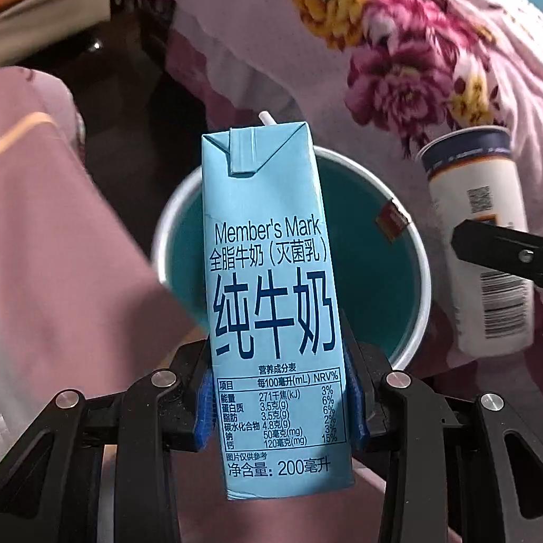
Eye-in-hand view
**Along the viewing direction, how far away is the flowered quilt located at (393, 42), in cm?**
26.8 cm

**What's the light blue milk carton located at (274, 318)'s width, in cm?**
3.6 cm

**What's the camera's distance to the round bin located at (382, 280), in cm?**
33.1 cm

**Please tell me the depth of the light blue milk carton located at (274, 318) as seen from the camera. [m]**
0.088 m

